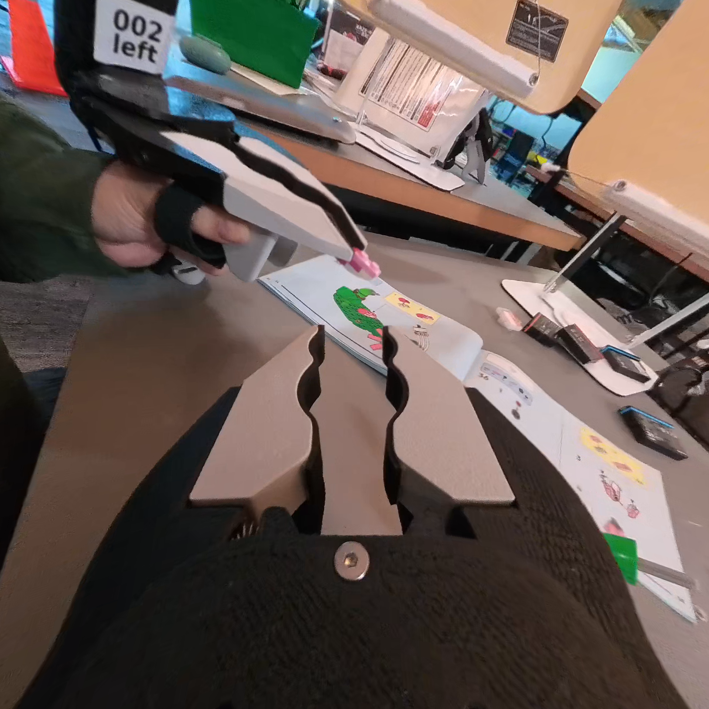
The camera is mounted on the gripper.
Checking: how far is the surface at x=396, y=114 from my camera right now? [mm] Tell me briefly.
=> The surface at x=396, y=114 lies at roughly 535 millimeters from the camera.
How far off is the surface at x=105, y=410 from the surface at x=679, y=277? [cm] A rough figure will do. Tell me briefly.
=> The estimated distance from the surface at x=105, y=410 to the surface at x=679, y=277 is 192 centimeters.
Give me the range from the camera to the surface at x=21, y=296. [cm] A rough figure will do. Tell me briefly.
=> In camera coordinates, the surface at x=21, y=296 has a depth of 93 centimeters.
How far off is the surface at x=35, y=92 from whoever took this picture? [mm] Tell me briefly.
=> The camera is separated from the surface at x=35, y=92 by 1870 millimeters.
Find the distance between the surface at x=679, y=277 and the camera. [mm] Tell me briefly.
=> Seen from the camera, the surface at x=679, y=277 lies at a depth of 1271 millimeters.
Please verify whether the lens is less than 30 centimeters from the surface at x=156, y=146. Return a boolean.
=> true
